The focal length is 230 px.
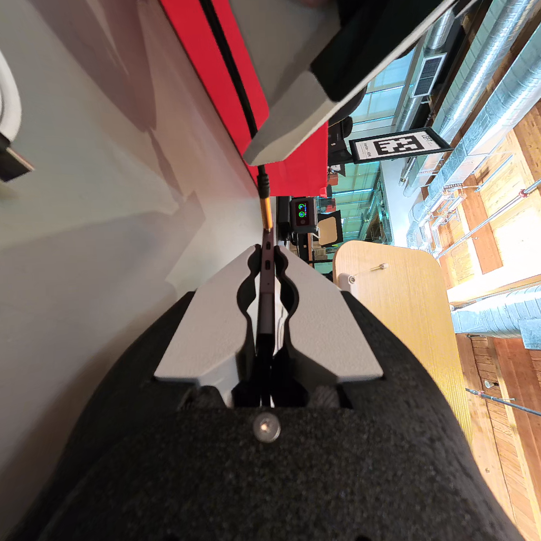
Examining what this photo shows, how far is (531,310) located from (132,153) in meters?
3.141

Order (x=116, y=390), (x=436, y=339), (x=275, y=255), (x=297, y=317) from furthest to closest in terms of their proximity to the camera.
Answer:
(x=436, y=339) > (x=275, y=255) > (x=297, y=317) > (x=116, y=390)

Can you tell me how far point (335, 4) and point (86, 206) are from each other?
112mm

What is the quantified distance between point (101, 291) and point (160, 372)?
53 millimetres

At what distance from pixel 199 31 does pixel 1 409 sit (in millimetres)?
222

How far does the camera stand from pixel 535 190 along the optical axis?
256.0cm

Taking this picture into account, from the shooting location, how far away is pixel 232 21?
0.147 metres

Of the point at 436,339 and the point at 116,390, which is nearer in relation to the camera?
the point at 116,390

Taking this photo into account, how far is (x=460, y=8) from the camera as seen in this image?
0.297ft

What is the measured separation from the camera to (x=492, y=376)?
3831 mm

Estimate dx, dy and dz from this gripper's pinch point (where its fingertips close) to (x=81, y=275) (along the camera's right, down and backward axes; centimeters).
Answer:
(-7.1, 1.7, 6.5)

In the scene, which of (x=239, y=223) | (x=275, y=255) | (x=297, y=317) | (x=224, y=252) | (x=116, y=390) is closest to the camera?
(x=116, y=390)

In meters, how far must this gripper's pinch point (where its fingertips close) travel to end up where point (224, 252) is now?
0.079

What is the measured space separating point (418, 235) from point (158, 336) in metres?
5.790

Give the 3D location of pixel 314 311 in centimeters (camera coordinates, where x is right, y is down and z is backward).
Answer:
(1.6, 1.5, -8.5)

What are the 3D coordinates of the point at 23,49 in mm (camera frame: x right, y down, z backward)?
(-79, -71, -73)

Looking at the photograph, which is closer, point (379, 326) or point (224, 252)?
point (379, 326)

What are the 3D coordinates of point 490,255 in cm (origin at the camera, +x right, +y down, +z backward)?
(342.5, -23.9, -353.0)

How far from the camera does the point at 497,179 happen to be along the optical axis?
3.460m

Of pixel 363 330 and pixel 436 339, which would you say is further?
pixel 436 339

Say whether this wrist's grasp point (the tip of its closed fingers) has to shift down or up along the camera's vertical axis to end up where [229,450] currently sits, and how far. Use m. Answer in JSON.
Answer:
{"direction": "down", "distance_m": 0.052}

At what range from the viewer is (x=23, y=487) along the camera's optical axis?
0.219 ft

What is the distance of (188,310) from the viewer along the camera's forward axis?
0.280 ft

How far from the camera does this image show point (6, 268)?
6.6 centimetres

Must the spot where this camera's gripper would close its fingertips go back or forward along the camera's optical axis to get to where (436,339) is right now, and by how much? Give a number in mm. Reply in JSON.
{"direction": "forward", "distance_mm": 237}

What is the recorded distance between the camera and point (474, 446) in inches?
152.32

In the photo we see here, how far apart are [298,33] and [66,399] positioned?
0.150 meters
